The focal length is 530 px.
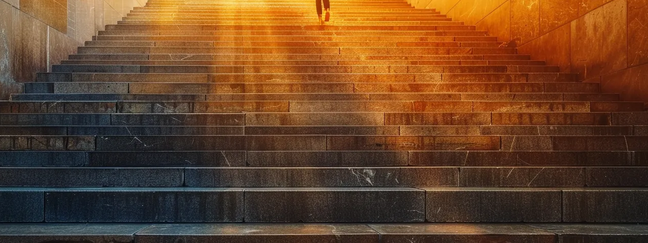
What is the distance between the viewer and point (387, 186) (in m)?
4.97

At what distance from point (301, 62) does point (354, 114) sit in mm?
2303

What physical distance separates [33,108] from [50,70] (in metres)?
1.88

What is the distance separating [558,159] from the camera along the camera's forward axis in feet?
17.5

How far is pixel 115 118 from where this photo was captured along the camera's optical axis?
6.17 meters

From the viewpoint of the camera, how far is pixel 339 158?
5.36 meters

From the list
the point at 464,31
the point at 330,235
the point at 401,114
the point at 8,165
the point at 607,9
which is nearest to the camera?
the point at 330,235

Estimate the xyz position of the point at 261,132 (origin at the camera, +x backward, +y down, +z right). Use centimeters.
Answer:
(-591, 12, -69)

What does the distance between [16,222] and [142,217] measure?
102 centimetres

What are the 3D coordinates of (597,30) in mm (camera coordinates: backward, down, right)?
(-7620, -1282, 3849)

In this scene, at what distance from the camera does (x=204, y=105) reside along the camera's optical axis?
6.50 meters

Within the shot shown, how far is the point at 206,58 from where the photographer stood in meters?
8.46

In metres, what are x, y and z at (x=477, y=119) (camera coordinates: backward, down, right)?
(-6.22, -0.02, 1.77)

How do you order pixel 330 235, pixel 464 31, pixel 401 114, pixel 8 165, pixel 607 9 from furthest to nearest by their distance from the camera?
pixel 464 31
pixel 607 9
pixel 401 114
pixel 8 165
pixel 330 235

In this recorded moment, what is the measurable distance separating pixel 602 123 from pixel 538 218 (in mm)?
2366

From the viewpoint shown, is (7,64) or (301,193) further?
(7,64)

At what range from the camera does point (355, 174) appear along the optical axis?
16.4 feet

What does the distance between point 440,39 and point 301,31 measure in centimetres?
260

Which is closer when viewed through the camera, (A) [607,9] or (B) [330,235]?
(B) [330,235]

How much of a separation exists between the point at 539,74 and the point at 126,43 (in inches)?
268

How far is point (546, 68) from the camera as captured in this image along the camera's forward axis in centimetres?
857

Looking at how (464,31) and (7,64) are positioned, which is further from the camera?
(464,31)

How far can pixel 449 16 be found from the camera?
12980mm
